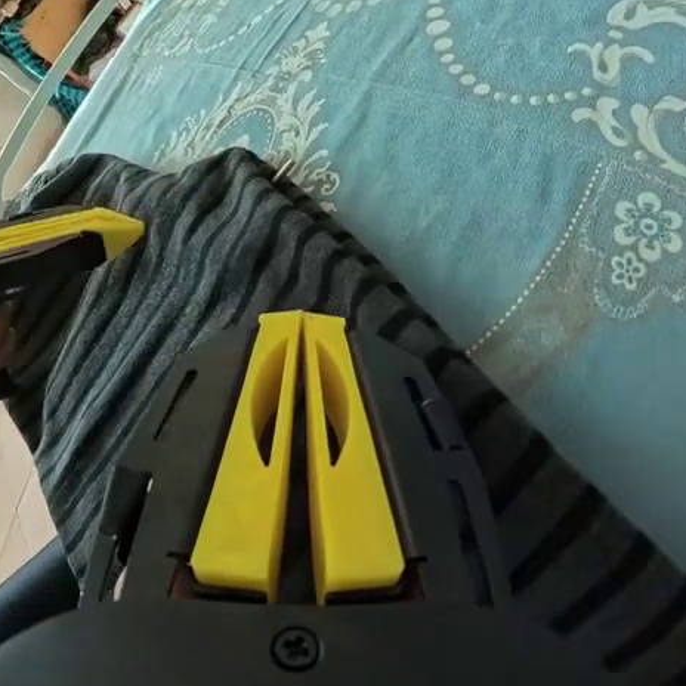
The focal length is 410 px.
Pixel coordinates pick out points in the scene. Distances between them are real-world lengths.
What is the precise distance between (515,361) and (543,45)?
8.98 inches

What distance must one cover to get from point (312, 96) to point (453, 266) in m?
0.219

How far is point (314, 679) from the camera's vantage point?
0.043m

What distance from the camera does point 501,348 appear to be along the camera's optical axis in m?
0.214

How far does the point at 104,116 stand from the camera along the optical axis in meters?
0.592

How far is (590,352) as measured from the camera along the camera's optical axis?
0.190 m

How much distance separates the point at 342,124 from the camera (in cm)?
30.6

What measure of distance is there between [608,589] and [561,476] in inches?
2.01

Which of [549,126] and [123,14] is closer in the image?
[549,126]

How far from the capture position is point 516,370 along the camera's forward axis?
207 millimetres

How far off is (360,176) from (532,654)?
11.41 inches

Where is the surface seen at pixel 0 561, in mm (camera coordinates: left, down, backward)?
(1848, 1242, -1603)

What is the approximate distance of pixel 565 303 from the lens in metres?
0.201

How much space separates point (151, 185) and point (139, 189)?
17 millimetres

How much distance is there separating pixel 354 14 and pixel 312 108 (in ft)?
0.422

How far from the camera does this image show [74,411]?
35.3 centimetres

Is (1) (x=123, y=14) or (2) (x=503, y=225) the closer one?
(2) (x=503, y=225)

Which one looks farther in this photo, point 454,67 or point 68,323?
point 68,323

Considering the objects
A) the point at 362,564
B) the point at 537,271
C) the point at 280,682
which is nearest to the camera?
the point at 280,682

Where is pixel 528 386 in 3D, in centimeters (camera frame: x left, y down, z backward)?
(-9.5, 2.3, -20.2)

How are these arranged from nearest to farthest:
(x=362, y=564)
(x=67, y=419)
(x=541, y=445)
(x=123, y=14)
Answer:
1. (x=362, y=564)
2. (x=541, y=445)
3. (x=67, y=419)
4. (x=123, y=14)

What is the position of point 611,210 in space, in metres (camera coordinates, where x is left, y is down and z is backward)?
(-0.150, -0.071, -0.197)

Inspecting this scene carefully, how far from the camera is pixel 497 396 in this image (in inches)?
6.83
